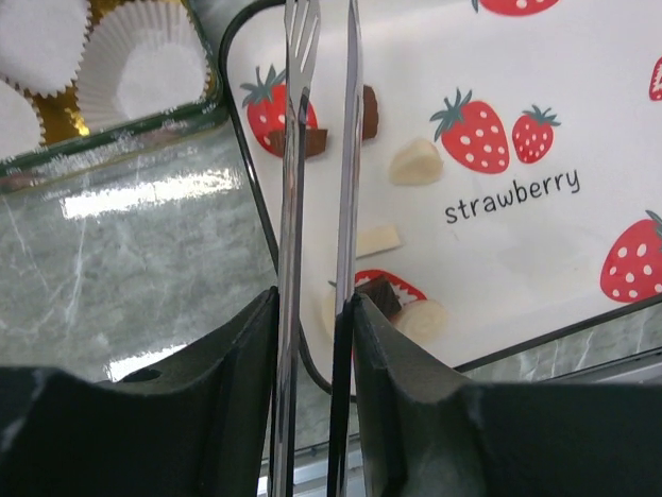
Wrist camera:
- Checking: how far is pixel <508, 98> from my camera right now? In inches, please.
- ~11.6 inches
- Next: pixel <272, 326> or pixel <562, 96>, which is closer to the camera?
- Pixel <272, 326>
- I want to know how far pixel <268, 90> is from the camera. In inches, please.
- ~10.6 inches
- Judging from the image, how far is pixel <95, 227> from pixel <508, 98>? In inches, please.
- ~11.5 inches
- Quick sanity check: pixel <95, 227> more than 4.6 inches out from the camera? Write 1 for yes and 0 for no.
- 1
